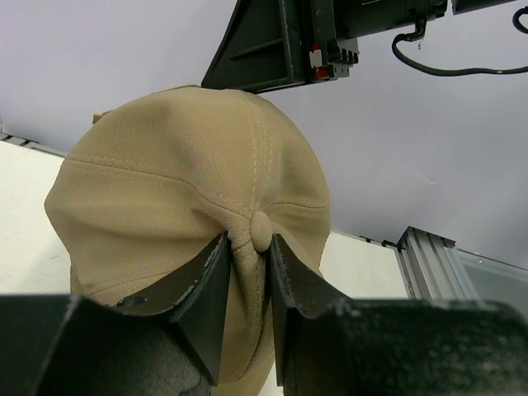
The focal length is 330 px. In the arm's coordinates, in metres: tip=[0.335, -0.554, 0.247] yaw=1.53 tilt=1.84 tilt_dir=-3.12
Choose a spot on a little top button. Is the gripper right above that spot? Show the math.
Little top button: pixel (261, 233)
Spot straight below the gripper: (249, 244)
Error right in the picture ~ 0.005 m
Error up in the picture ~ 0.005 m
Picture right, in the arm's axes = (cos(yaw), sin(yaw)) = (cos(1.53), sin(1.53)) = (0.041, 0.999)
Picture up, in the arm's axes = (-sin(yaw), cos(yaw)) = (-0.999, 0.041)
Move = error right * picture right + error up * picture up = 0.005 * (0.041, 0.999) + 0.005 * (-0.999, 0.041) = (-0.005, 0.005) m
Target = tip + move = (0.335, -0.554) + (-0.005, 0.005) = (0.330, -0.549) m
Distance to move = sqrt((-0.005)**2 + 0.005**2) = 0.007 m
Lined up (within 0.02 m)? 0.007 < 0.02, so yes
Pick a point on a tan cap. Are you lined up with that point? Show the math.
Tan cap: pixel (184, 165)
Spot straight below the gripper: (249, 244)
Error right in the picture ~ -0.038 m
Error up in the picture ~ 0.028 m
Picture right, in the arm's axes = (cos(yaw), sin(yaw)) = (cos(1.53), sin(1.53)) = (0.041, 0.999)
Picture up, in the arm's axes = (-sin(yaw), cos(yaw)) = (-0.999, 0.041)
Move = error right * picture right + error up * picture up = -0.038 * (0.041, 0.999) + 0.028 * (-0.999, 0.041) = (-0.030, -0.037) m
Target = tip + move = (0.335, -0.554) + (-0.030, -0.037) = (0.305, -0.591) m
Distance to move = sqrt((-0.030)**2 + (-0.037)**2) = 0.048 m
Lined up (within 0.02 m)? 0.048 >= 0.02, so no
